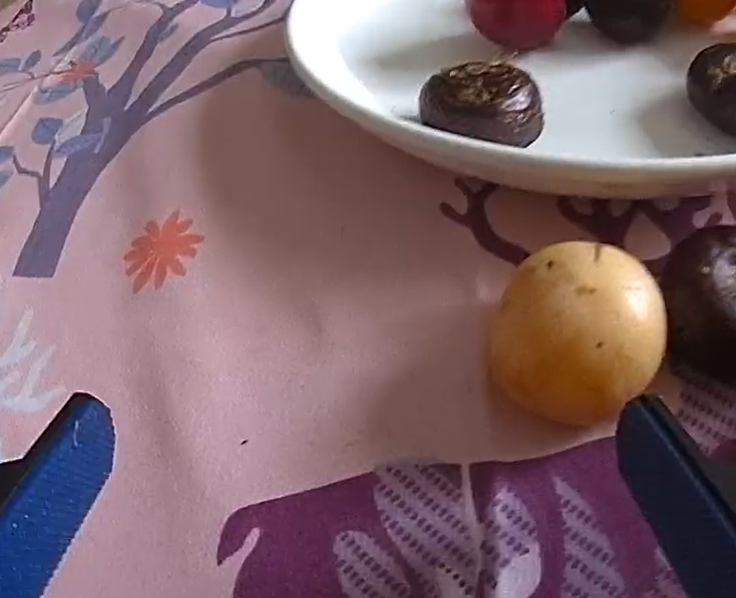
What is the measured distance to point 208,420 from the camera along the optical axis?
0.530 feet

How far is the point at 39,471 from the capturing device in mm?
85

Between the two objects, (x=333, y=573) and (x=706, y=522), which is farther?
(x=333, y=573)

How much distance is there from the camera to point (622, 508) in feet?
0.41

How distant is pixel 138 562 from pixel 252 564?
31 millimetres

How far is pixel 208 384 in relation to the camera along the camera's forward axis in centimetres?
16.9

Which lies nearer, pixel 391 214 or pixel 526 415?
pixel 526 415

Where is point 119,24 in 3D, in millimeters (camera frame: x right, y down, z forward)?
(-171, -183, 363)

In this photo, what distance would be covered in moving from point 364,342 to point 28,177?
0.663 ft

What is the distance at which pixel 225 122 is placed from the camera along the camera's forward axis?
249 mm

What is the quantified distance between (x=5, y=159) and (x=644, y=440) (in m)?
0.32

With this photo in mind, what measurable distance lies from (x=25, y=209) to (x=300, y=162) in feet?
0.44

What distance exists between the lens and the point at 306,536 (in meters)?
0.14

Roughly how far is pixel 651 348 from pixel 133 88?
28.0 cm

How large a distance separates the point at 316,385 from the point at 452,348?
0.04m

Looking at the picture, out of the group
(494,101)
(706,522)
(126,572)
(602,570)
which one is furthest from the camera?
(494,101)

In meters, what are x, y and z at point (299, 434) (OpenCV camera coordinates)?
(-0.017, 0.035, 0.154)

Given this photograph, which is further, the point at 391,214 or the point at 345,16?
the point at 345,16

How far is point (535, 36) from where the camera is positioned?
0.22 meters

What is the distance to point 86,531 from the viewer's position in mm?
146

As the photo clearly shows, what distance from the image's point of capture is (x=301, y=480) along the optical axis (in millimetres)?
146

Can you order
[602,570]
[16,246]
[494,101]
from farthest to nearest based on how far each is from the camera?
[16,246]
[494,101]
[602,570]

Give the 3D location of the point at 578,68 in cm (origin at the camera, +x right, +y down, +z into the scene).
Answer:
(8.2, -8.8, 21.6)
